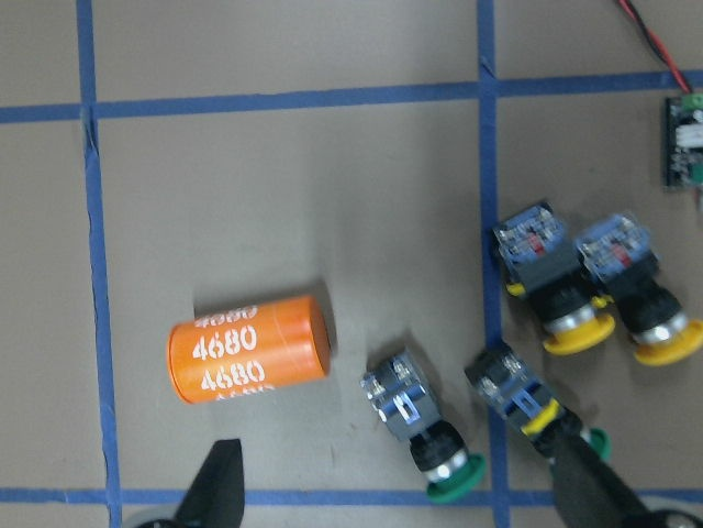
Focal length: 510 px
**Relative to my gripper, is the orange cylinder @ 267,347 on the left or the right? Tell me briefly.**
The orange cylinder @ 267,347 is positioned to the gripper's left.

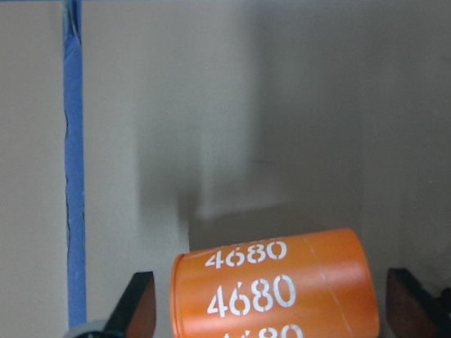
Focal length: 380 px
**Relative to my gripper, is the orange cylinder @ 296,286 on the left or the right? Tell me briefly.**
The orange cylinder @ 296,286 is positioned to the gripper's right.

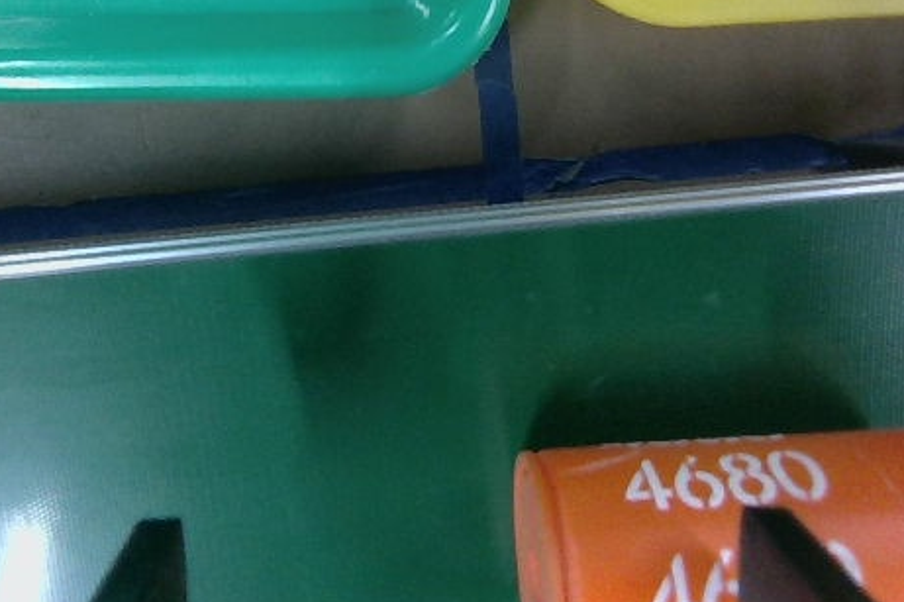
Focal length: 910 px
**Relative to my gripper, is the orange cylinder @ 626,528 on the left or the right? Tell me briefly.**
The orange cylinder @ 626,528 is positioned to the gripper's right.

